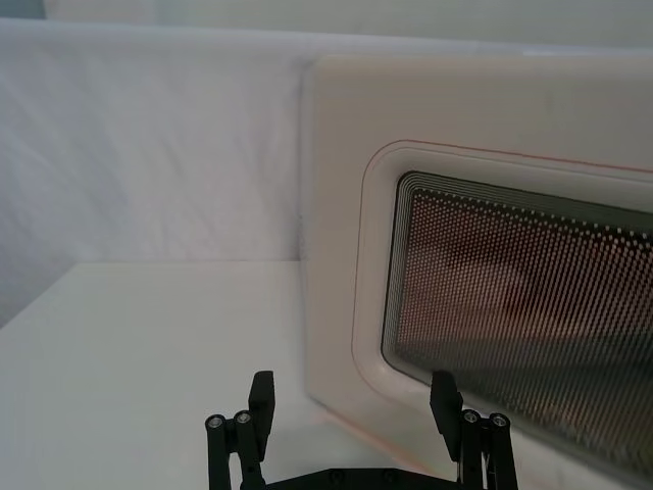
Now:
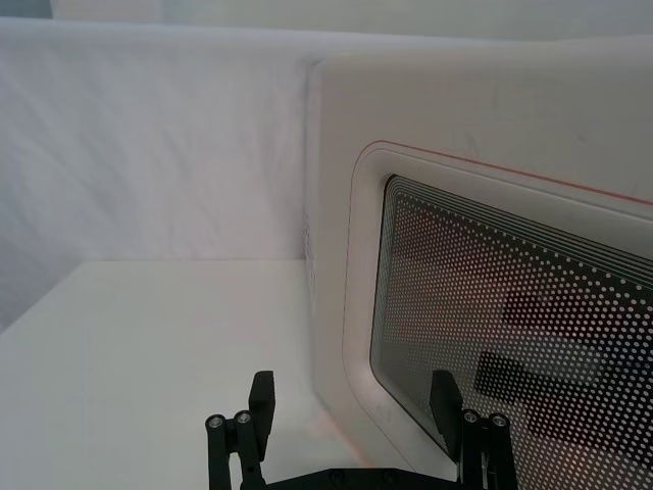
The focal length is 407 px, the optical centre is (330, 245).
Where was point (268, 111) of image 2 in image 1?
[263, 113]
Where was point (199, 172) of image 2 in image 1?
[194, 173]
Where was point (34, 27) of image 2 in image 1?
[27, 27]
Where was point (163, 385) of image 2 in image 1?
[161, 386]
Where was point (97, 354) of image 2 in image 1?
[93, 356]
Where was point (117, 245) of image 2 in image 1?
[112, 246]
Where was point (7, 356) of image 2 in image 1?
[2, 359]
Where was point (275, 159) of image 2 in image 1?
[271, 160]
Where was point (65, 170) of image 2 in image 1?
[59, 172]
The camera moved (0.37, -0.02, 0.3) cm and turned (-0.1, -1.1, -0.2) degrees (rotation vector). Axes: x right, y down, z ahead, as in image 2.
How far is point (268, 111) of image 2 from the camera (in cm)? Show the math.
In image 1: (263, 113)
Lens distortion: small
Corrected for the turn = (263, 113) rotated by (0.1, 1.1, 0.2) degrees = (271, 112)
Shift in x = 271 - 268 = 3 px, too small to triangulate
Depth by eye ≈ 48.8 cm
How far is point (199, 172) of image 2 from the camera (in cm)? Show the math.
In image 1: (194, 173)
Lens distortion: small
Corrected for the turn = (194, 173) rotated by (0.1, 1.1, 0.2) degrees = (203, 172)
Shift in x = 203 - 199 = 4 px, too small to triangulate
Depth by eye ≈ 50.4 cm
